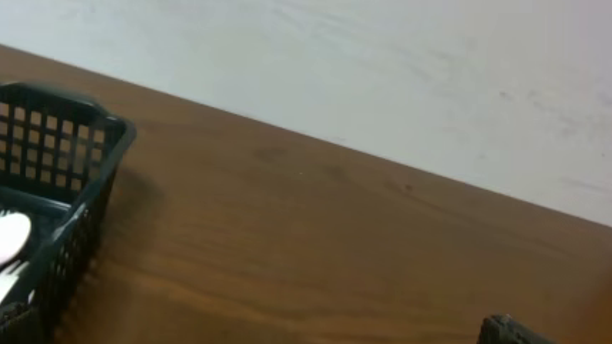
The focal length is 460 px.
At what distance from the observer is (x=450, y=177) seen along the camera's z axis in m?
0.66

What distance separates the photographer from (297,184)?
19.81 inches

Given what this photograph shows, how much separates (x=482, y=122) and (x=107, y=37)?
488 millimetres

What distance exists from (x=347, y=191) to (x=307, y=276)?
0.542ft

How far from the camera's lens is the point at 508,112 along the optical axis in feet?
2.01

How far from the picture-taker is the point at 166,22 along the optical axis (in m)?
0.55

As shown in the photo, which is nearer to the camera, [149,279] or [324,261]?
[149,279]

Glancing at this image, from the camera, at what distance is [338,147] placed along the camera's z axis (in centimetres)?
62.6

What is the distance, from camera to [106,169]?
275 millimetres

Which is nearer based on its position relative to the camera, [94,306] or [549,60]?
[94,306]

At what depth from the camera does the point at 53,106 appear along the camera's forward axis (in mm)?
314

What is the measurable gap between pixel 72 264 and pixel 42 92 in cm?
12.9

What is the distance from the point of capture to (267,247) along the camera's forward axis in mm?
396

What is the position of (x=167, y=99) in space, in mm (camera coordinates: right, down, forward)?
(-178, -93, 580)

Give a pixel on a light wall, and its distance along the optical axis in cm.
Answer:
(375, 20), 55.4 cm

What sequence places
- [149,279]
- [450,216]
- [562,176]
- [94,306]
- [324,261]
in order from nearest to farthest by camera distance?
[94,306] → [149,279] → [324,261] → [450,216] → [562,176]

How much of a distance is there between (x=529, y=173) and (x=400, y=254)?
300mm

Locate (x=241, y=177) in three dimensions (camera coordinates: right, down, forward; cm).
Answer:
(-6.8, 0.6, 47.9)
